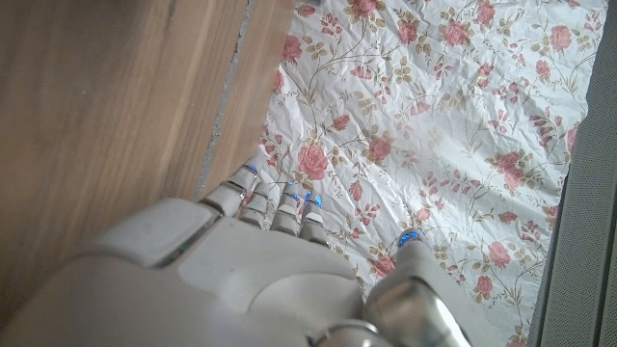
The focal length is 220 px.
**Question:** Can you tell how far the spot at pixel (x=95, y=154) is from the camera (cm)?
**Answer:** Its depth is about 12 centimeters.

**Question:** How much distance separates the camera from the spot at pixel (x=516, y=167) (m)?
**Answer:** 0.56 meters or so.

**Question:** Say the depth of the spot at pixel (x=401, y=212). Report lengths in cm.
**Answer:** Maybe 54 centimeters.

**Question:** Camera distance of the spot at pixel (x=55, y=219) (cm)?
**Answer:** Roughly 11 centimeters.

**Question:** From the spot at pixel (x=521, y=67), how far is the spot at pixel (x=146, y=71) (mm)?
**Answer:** Somewhere around 778 millimeters.

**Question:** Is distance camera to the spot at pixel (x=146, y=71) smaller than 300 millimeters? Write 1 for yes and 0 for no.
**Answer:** 1

